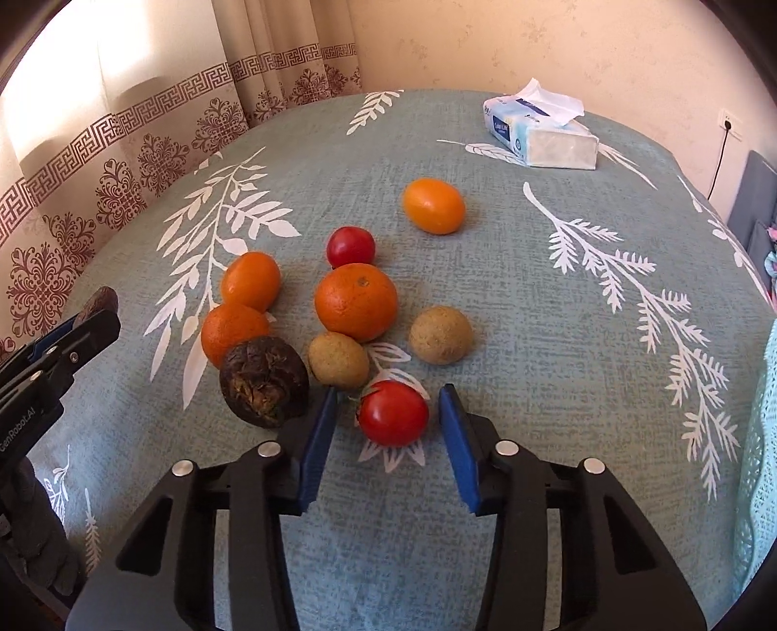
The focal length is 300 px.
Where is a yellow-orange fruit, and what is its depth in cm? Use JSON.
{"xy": [433, 204], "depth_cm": 17.8}
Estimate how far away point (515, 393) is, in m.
0.122
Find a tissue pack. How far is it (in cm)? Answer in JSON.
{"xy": [542, 136], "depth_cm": 21.6}
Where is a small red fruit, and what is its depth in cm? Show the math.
Location: (351, 247)
Edges: (326, 249), (375, 243)
Size in pixels = √((375 - 326)² + (249 - 243)²) = 49 px
True size ≈ 2.9 cm
Distance from the camera = focal length × true size / size in pixels = 300 × 2.9 / 49 = 17.8 cm
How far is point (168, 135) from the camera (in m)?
0.375
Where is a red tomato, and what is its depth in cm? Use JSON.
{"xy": [394, 413], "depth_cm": 10.5}
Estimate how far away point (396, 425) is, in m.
0.104
